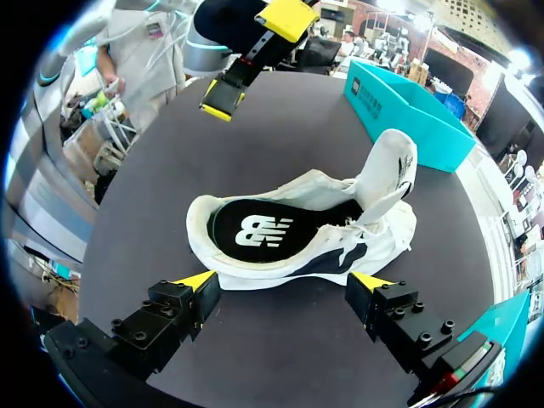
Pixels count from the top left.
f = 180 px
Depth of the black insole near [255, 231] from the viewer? 16.3 centimeters
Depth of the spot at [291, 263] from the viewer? 14.1 centimeters
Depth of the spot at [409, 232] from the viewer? 19.4 centimeters
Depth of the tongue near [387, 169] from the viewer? 12.2 centimeters
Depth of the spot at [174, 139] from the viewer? 35.4 centimeters
